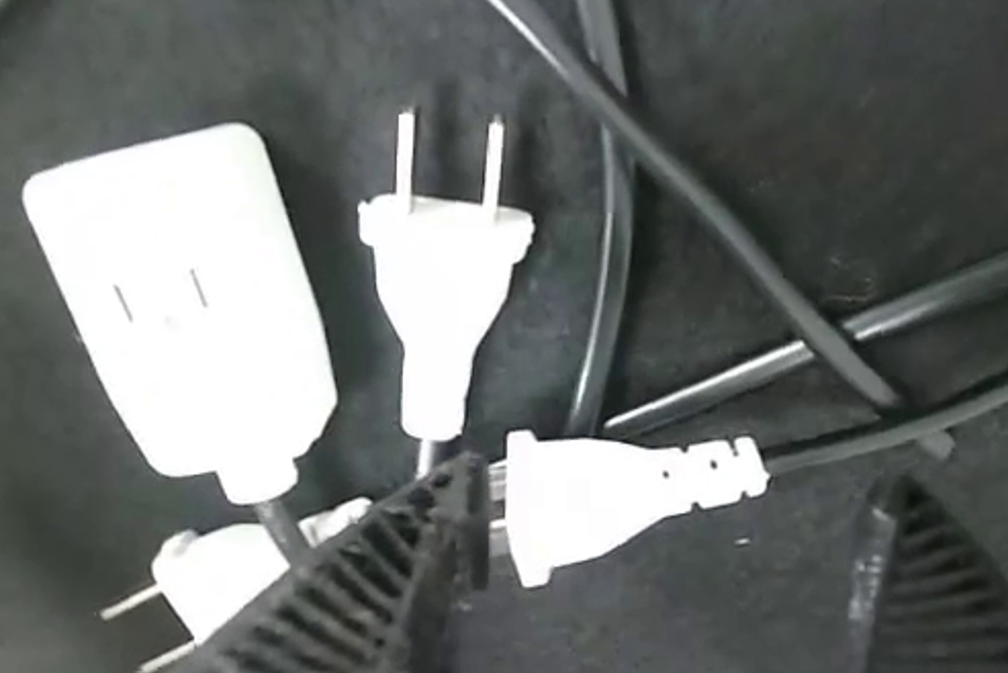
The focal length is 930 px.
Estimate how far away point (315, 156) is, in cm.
14.0
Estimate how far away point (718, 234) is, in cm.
13.6
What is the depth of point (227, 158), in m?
0.13
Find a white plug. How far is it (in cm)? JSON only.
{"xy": [446, 254], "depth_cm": 13.2}
